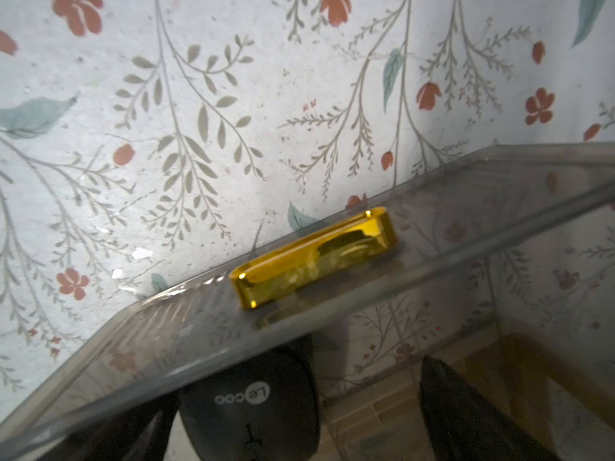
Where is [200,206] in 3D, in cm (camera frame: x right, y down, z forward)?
(-4.8, -1.0, 11.6)

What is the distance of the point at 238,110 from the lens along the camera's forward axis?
0.350ft

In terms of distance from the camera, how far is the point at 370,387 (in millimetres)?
167

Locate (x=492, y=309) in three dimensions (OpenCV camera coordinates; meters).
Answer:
(0.116, 0.046, 0.165)

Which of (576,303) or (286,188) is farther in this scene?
(576,303)

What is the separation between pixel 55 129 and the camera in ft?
0.321

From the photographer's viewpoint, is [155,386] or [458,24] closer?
[155,386]

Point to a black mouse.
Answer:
(252,407)

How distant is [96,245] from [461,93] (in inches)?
7.02

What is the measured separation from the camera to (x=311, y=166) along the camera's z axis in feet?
0.390

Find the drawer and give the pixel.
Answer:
[504,215]

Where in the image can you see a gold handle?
(313, 257)

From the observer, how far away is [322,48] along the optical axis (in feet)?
0.345

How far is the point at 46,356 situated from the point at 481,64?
24.4 cm

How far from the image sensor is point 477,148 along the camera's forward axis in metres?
0.130

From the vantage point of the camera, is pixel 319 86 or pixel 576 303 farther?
pixel 576 303

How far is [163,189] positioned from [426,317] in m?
0.157

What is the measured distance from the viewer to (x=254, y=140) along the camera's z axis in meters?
0.111

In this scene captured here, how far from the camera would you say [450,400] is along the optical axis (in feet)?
0.282

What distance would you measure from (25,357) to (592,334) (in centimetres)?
34.5
